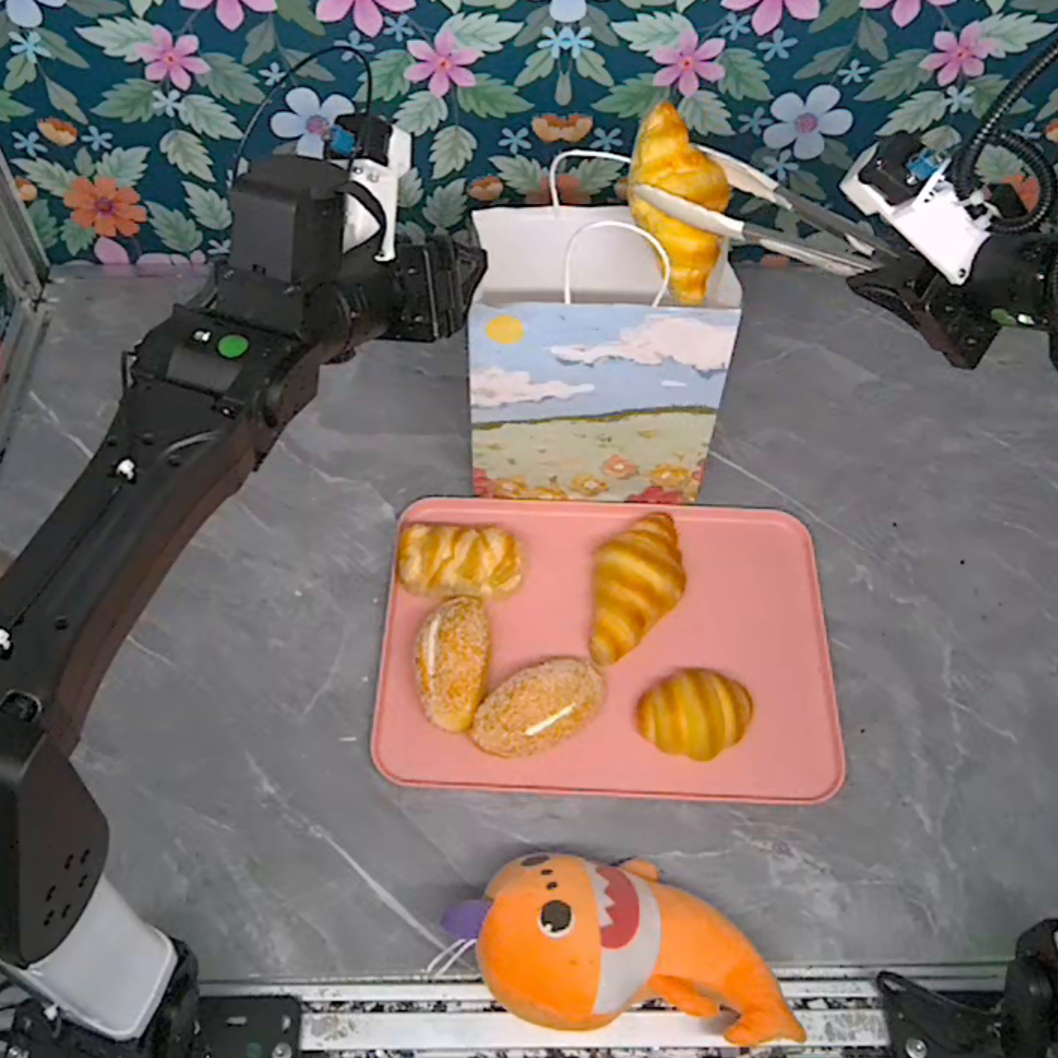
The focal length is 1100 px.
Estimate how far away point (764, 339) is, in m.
1.18
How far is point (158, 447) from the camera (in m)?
0.53
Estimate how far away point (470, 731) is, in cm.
88.7
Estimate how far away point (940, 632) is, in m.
0.96
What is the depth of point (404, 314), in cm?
71.9
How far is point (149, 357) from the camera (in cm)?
57.0
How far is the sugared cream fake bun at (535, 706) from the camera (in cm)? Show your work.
Actual size ≈ 10.8 cm
Edge pixels: (487, 754), (583, 657)
Size in the image = sqrt((583 - 487)^2 + (754 - 657)^2) = 136 px
Depth = focal length * actual size / size in the image = 1100 * 10.8 / 136 = 87.4 cm
